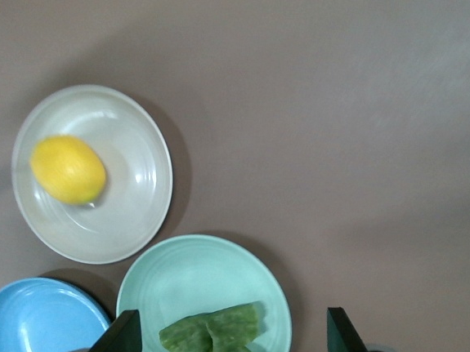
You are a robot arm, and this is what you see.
> If a robot told to pick up whichever of the lemon at pixel (x=68, y=169) or the lettuce at pixel (x=217, y=342) is on the left grabbed the wrong one, which did it grab?
the lettuce
> To crop this photo so the lemon at pixel (x=68, y=169) is cut out but the lettuce at pixel (x=217, y=342) stays in, which side should be trimmed: left or right?
left
> If you counted objects on each side of the photo's vertical midline, which side's count, right or left, would leave out the beige plate at pixel (x=132, y=203)?
right
> Which side should I shove the beige plate at pixel (x=132, y=203) from, right or left, so it slides out of the frame across the more distant side edge?
left
